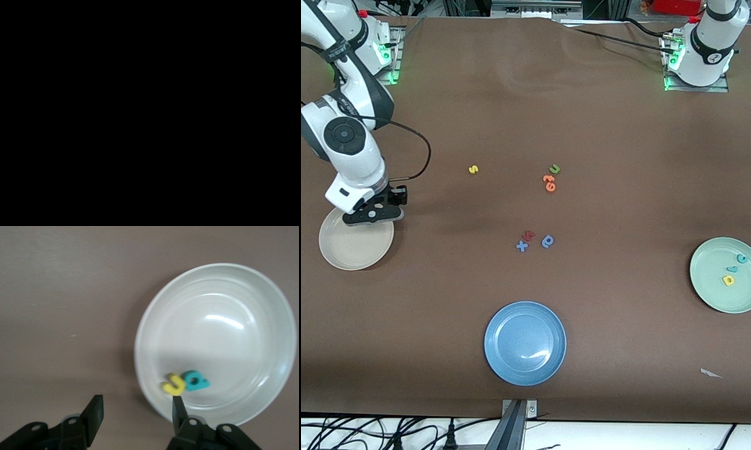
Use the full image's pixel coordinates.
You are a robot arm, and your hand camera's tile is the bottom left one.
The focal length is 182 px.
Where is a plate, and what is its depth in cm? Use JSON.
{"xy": [219, 300], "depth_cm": 22.2}
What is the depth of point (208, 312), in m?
0.222
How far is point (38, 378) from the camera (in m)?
0.211
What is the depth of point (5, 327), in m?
0.199
